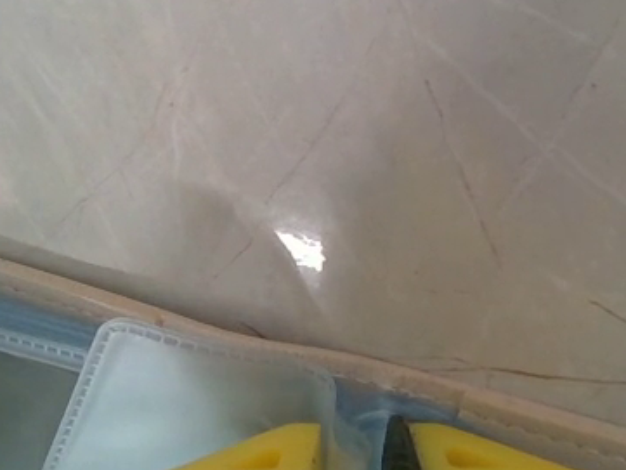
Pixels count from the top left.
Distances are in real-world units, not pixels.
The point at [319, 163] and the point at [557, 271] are 0.031 meters apart.
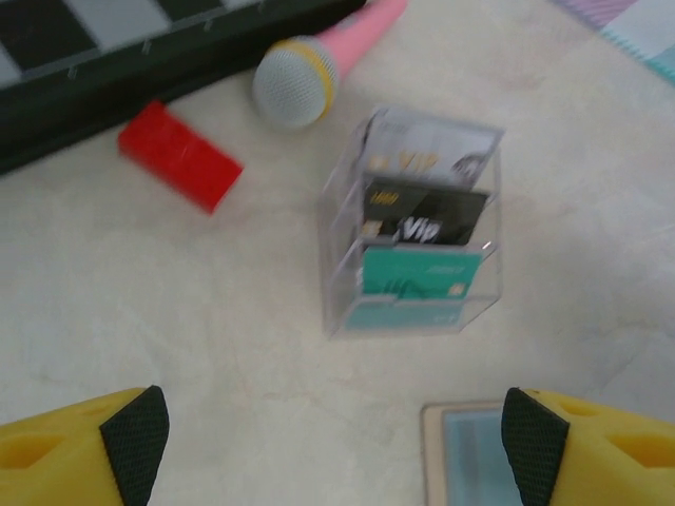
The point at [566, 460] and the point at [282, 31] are 0.281 meters apart.
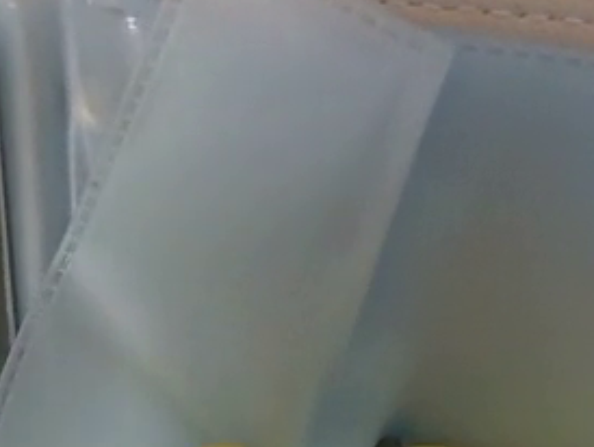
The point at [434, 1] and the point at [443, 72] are 0.007 meters apart.
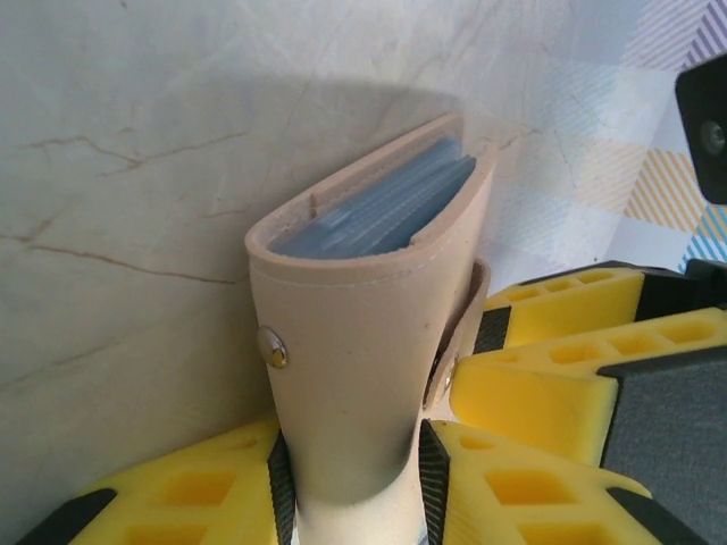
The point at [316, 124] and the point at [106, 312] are 0.043 meters apart.
